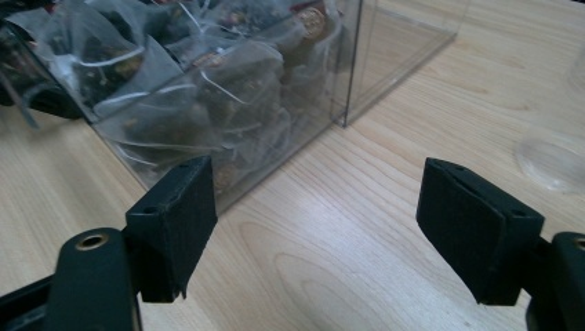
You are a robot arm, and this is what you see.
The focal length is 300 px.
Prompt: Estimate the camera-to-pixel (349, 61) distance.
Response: That's 18.9 cm.

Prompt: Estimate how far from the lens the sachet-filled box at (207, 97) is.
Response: About 13.4 cm from the camera.

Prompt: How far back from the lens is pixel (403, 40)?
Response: 29.7 cm.

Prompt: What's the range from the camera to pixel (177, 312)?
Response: It's about 15.2 cm away.

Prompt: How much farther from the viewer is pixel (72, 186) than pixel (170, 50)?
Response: Around 5.4 cm deeper.

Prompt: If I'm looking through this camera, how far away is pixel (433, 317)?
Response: 14.7 cm or so.

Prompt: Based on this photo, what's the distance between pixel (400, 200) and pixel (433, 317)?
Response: Around 6.8 cm, point to point.

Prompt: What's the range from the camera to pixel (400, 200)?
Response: It's about 19.0 cm away.

